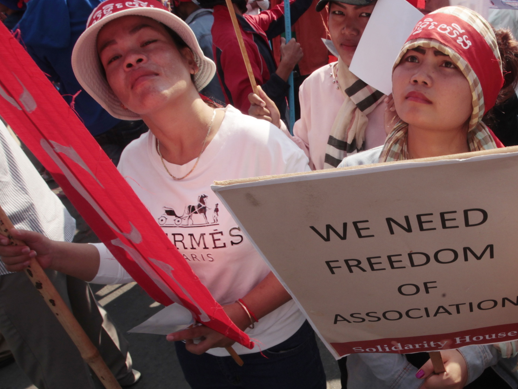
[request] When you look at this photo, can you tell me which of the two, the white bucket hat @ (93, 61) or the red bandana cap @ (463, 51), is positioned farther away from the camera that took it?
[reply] The white bucket hat
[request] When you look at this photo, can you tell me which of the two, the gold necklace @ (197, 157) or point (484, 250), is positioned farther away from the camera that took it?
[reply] The gold necklace @ (197, 157)
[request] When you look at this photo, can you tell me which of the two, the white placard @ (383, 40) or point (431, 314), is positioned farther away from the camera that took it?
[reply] The white placard @ (383, 40)
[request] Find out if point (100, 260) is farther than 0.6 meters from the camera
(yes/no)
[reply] Yes
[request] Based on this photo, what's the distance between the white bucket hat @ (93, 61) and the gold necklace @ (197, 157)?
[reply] 29.0 centimeters
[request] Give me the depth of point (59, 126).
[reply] 72.8 centimeters
